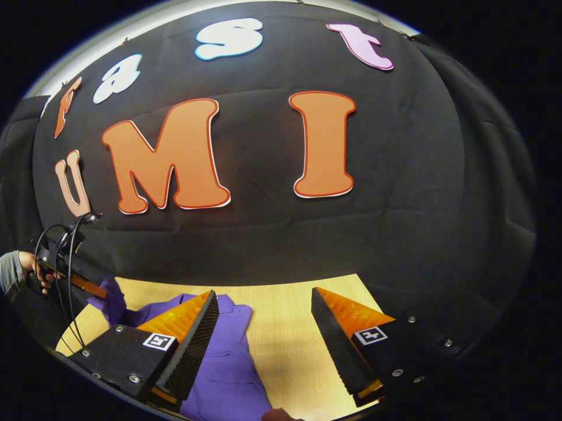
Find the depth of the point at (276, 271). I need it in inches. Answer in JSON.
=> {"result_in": 24}
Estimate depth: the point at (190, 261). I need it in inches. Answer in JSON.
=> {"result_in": 21}
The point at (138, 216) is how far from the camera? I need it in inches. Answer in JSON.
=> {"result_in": 17}
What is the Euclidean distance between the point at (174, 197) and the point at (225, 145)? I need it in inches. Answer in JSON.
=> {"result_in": 8}
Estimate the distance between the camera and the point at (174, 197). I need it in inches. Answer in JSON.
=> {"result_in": 16}
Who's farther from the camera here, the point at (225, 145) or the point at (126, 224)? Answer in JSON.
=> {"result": "point at (126, 224)"}
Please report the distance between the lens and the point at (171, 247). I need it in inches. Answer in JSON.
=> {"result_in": 20}
